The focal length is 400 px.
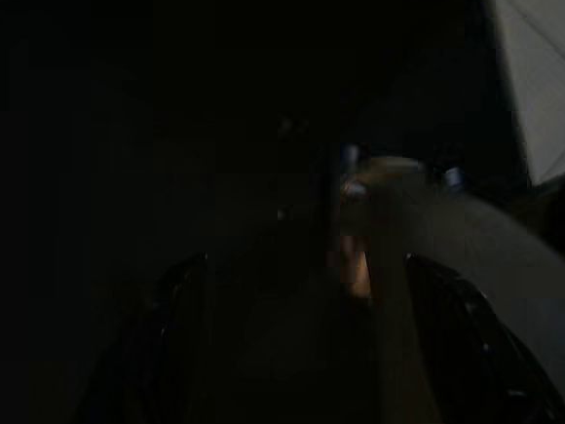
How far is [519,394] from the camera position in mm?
65

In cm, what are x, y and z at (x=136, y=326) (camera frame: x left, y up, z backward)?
(2.9, -2.3, -7.9)

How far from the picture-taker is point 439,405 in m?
0.093

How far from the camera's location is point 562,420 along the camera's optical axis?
6.1cm

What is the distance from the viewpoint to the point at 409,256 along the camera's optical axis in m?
0.118

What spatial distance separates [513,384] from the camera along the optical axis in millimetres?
66

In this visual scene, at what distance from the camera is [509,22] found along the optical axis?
61.5 cm

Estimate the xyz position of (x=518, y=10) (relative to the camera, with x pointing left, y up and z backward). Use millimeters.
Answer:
(-365, 312, -618)

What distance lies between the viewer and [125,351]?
7.3 cm

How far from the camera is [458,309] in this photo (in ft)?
0.275

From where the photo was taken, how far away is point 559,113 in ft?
2.062
